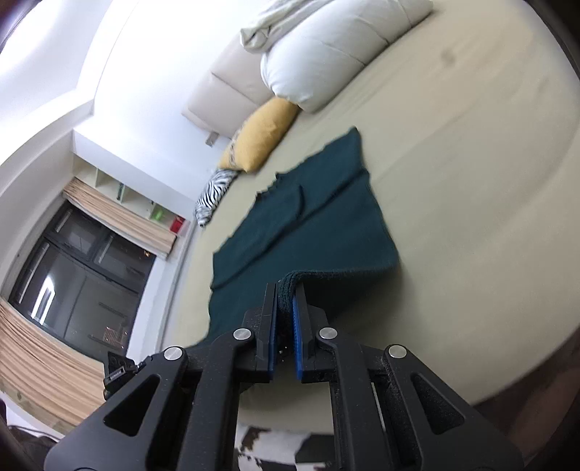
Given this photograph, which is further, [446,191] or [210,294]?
[210,294]

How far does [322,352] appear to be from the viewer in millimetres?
68

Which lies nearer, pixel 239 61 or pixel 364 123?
pixel 364 123

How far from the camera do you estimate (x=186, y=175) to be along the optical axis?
2144mm

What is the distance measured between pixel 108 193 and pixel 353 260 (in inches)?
119.08

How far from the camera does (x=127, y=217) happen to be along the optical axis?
220.3 cm

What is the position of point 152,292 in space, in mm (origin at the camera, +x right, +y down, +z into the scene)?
(-1537, 681, 2172)

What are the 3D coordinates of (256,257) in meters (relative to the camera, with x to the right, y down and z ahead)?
(-0.062, 0.050, 0.464)

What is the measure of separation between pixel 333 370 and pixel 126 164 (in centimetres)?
249.6

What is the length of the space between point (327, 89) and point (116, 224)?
266.8 centimetres

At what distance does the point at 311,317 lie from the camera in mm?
85

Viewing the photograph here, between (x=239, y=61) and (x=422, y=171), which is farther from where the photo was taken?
(x=239, y=61)

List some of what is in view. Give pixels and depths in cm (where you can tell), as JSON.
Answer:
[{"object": "yellow pillow", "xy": [261, 133], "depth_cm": 77.7}, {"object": "sheet", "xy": [471, 217], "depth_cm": 16.5}, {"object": "green cloth", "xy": [308, 217], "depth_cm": 39.5}, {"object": "zebra pillow", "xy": [214, 195], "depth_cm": 103.7}, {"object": "dark window", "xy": [79, 261]}, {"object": "tan blind", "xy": [120, 214], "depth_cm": 215.4}]

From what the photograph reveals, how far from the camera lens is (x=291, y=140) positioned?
2.195 ft

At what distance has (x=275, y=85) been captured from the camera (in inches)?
22.20

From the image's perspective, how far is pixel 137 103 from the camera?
1.581m

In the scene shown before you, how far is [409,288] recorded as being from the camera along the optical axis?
0.194m

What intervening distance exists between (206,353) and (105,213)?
2932 mm
